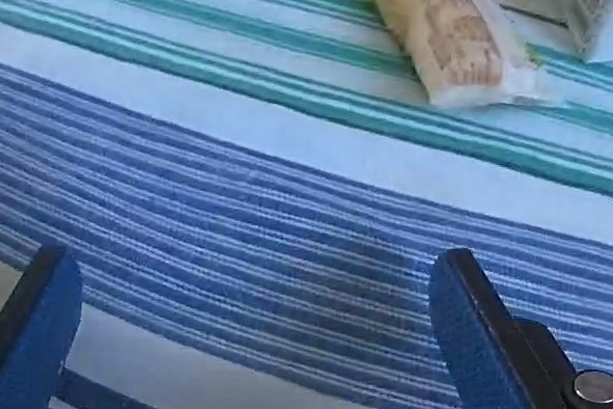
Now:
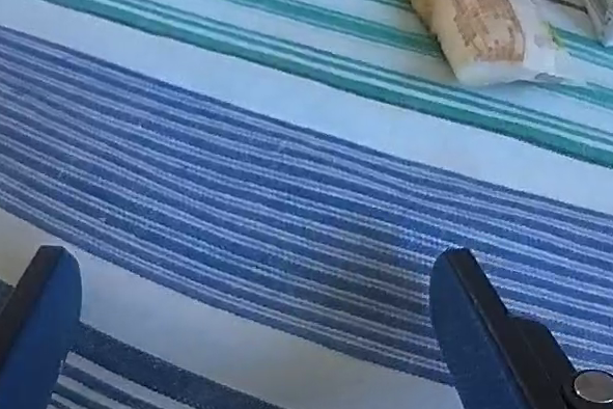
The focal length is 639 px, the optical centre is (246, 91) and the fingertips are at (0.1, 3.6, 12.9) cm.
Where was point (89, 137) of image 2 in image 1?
[56, 169]
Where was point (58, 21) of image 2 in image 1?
[26, 47]
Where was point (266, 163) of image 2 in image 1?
[236, 194]
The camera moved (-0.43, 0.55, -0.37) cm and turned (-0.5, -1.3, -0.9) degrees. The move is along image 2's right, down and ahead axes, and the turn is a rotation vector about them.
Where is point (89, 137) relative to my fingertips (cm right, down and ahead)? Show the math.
In image 1: (56, 169)
Lens distortion: small
With the camera's turn undone = (56, 169) rotated by (0.5, 1.3, 0.9) degrees = (71, 160)
Shift in y = 160 − 137 = 23 px
Pixels from centre = 160 − 91 = 69 px
Depth = (focal length × move down − pixels from centre × move ahead) / shift = (639 × 0.55 − 69 × (-0.37)) / 23 = (351.45 − (-25.53)) / 23 = 376.98 / 23 = 16.4 cm
Right of the camera = (x − centre x) × depth / focal length = (89 − 246) × 16.4 / 639 = -4.0 cm
Down from the camera = (y − centre y) × depth / focal length = (137 − 91) × 16.4 / 639 = 1.2 cm
From the fingertips = (right, down, depth) − fingertips = (-4.0, 1.2, 16.4) − (0.1, 3.6, 12.9) = (-4.1, -2.4, 3.5) cm
Would closing now pinch that exact spot? no
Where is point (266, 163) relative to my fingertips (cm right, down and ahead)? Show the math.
In image 1: (236, 194)
Lens distortion: small
With the camera's turn undone = (236, 194) rotated by (0.5, 1.3, 0.9) degrees = (249, 188)
Shift in y = 188 − 163 = 25 px
Pixels from centre = 188 − 91 = 97 px
Depth = (focal length × move down − pixels from centre × move ahead) / shift = (639 × 0.55 − 97 × (-0.37)) / 25 = (351.45 − (-35.89)) / 25 = 387.34 / 25 = 15.5 cm
Right of the camera = (x − centre x) × depth / focal length = (266 − 246) × 15.5 / 639 = 0.5 cm
Down from the camera = (y − centre y) × depth / focal length = (163 − 91) × 15.5 / 639 = 1.7 cm
From the fingertips = (right, down, depth) − fingertips = (0.5, 1.7, 15.5) − (0.1, 3.6, 12.9) = (0.4, -1.9, 2.6) cm
Would closing now pinch that exact spot? no
